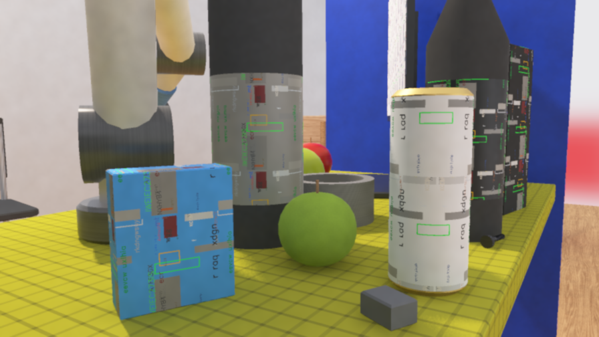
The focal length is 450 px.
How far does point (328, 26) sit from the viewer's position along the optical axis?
3.708 feet

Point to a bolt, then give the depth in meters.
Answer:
(490, 241), 0.394 meters

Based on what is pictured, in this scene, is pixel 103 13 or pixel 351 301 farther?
pixel 103 13

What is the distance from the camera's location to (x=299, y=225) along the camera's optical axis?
0.329 metres

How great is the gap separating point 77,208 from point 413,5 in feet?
1.286

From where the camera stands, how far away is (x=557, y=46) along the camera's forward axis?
0.868m

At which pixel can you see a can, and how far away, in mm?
(430, 189), 280 mm

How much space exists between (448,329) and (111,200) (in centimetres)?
20.4

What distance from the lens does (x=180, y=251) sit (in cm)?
27.3

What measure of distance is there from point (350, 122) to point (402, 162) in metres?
0.844

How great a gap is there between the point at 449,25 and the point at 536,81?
1.929 feet

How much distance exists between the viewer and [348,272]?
338mm

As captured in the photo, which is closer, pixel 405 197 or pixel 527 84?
pixel 405 197

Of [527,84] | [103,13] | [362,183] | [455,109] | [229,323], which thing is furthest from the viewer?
[527,84]

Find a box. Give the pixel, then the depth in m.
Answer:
[170, 237], 0.269 m

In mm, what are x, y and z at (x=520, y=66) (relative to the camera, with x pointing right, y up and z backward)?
(263, 121, -532)

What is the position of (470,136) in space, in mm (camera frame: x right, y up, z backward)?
(110, 20, -286)

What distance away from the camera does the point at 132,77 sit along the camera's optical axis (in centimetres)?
40.5

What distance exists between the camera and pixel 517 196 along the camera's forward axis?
55.5cm

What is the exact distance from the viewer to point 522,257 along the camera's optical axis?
1.255 ft

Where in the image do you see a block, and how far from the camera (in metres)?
[388, 307], 0.242 metres
